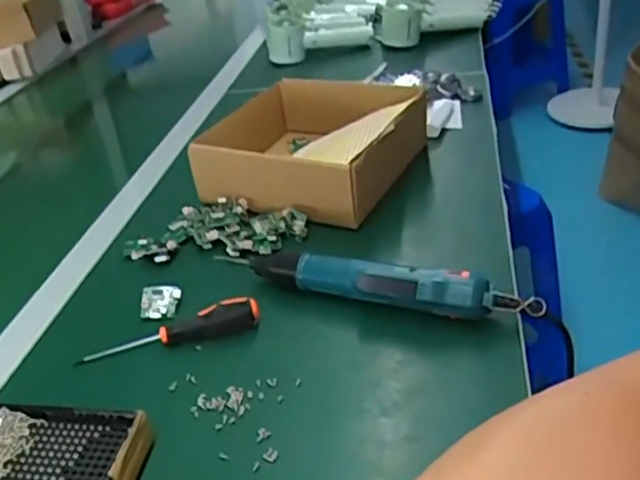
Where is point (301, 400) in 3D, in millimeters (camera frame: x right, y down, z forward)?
(-13, 113, 462)

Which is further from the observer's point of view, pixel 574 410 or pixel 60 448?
pixel 60 448

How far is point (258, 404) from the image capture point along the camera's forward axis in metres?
0.463

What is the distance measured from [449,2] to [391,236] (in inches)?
27.18

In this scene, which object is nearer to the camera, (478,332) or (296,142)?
(478,332)

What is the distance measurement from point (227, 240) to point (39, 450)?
0.880 ft

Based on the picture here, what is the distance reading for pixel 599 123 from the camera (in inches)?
105.69

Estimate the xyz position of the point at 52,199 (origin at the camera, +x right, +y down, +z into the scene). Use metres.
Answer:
(-0.700, -0.106, 1.696)

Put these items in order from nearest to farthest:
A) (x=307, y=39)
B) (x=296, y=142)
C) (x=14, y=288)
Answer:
(x=296, y=142)
(x=307, y=39)
(x=14, y=288)

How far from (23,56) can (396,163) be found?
3.034 feet

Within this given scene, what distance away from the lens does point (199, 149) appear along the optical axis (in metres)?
0.685

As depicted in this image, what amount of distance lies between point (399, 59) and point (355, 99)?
0.345 m

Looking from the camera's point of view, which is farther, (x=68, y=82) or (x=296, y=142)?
(x=68, y=82)

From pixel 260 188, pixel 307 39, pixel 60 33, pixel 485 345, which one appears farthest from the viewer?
pixel 60 33

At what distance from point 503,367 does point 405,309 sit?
3.35 inches

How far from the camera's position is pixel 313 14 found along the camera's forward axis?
126.0cm

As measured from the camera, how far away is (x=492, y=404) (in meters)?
0.457

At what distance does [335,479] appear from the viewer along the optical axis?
0.413 meters

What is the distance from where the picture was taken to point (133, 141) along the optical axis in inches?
68.21

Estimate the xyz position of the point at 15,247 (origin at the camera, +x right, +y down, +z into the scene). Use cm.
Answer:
(-81.8, 2.0, 173.4)

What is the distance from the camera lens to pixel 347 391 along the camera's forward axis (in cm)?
46.9

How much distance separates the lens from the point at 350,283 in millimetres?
531

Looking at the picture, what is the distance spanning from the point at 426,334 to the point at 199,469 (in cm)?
19.7
